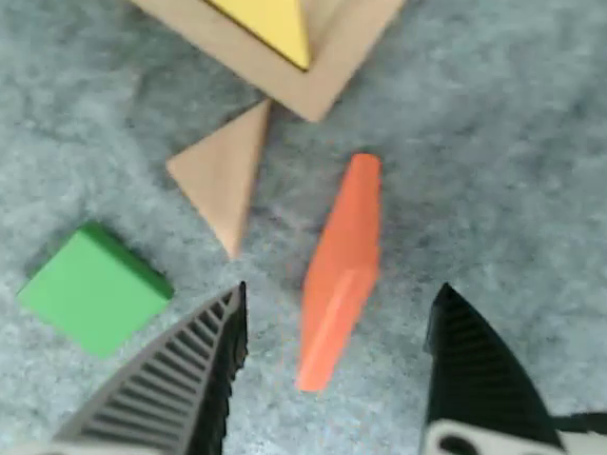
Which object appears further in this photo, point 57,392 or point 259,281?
point 57,392

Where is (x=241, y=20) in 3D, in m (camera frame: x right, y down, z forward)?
(-0.014, -0.048, 0.112)

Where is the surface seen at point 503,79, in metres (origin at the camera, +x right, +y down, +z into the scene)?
(0.050, -0.037, 0.122)

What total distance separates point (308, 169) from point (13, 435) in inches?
6.66

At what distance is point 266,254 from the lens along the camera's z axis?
14.9cm

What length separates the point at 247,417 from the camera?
185 millimetres

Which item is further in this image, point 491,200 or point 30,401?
point 30,401

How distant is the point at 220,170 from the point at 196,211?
0.018 metres

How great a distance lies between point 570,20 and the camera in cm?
11.6

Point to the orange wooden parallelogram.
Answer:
(339, 262)

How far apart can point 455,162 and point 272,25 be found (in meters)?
0.062

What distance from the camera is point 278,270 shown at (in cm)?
15.2

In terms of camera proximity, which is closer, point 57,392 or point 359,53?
point 359,53

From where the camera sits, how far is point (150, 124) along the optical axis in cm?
13.1

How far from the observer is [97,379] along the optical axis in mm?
178

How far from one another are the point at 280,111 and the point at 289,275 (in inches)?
2.09

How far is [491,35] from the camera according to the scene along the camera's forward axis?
0.116m

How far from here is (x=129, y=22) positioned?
11.9 centimetres
